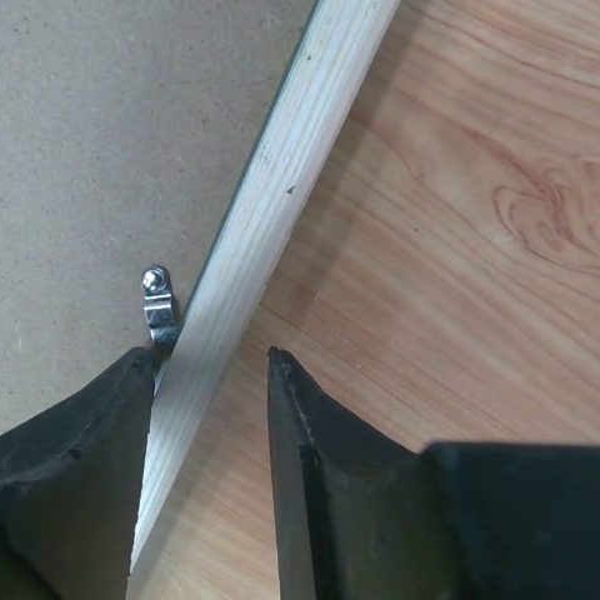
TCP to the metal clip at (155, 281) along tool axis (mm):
15
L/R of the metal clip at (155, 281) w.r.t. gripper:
left
